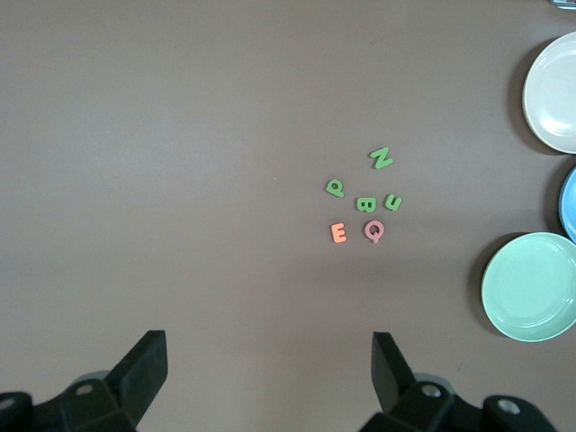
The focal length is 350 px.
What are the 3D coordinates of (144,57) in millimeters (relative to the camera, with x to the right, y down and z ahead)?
(-240, -266, 566)

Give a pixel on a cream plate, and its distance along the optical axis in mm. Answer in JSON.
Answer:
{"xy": [553, 91], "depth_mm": 592}

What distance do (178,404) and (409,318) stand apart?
0.452 meters

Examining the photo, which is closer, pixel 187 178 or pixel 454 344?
pixel 187 178

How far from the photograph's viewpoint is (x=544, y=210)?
623 millimetres

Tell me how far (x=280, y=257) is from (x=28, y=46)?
1.751 ft

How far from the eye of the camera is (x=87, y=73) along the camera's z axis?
1.853 feet

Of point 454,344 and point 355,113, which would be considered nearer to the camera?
point 355,113

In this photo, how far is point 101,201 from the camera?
588mm

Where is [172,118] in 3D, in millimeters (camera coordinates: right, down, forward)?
(-197, -169, 578)

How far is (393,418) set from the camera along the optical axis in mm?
87

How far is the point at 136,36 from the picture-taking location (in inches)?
22.13

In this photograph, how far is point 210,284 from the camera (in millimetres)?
612

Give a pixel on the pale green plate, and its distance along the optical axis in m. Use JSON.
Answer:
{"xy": [530, 286], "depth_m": 0.633}

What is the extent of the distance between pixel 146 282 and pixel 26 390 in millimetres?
293

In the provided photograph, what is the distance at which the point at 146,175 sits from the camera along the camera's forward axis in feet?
1.924

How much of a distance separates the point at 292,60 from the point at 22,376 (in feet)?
2.378

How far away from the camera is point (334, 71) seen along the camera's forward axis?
1.908ft
